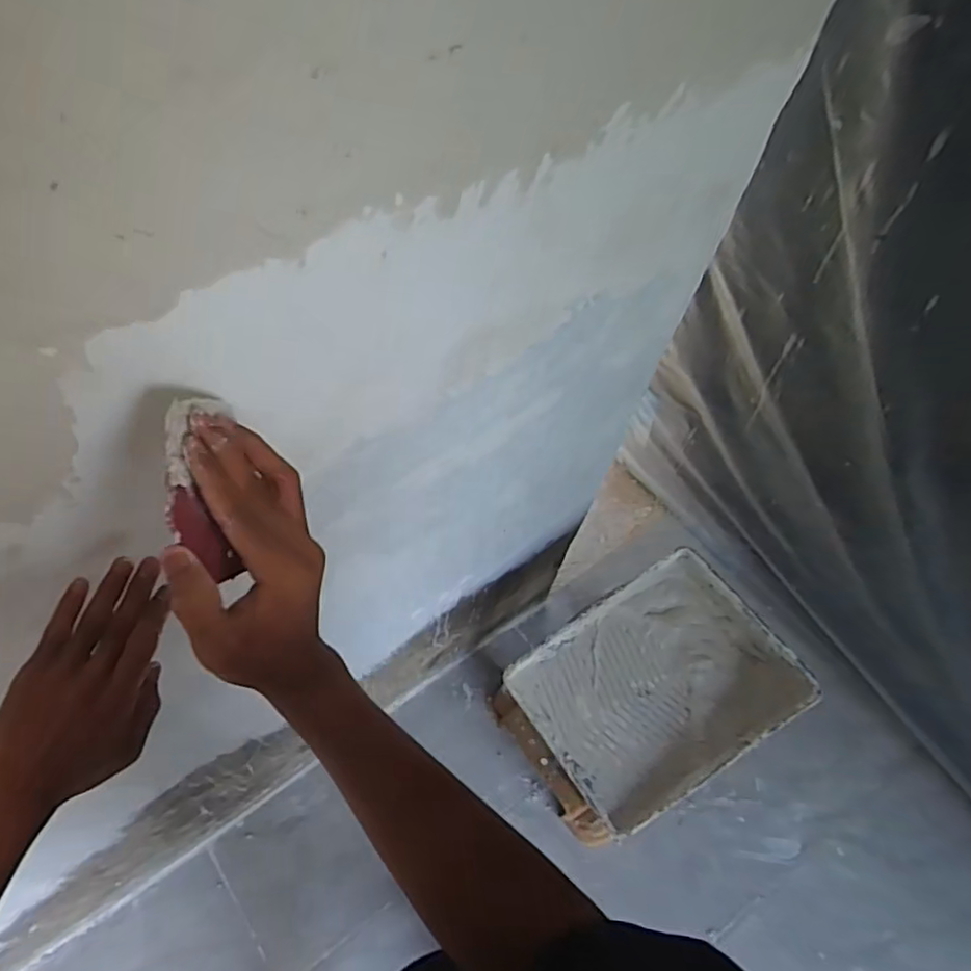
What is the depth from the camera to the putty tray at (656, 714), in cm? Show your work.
Opposite edges: (540, 778), (760, 618)
True span across the line of sight ≈ 40.5 cm
Span in the image = √((760 - 540)² + (778 - 618)²) = 272 px
Focal length ≈ 660 px
Depth = focal length × true span / span in the image = 660 × 40.5 / 272 = 98.3 cm
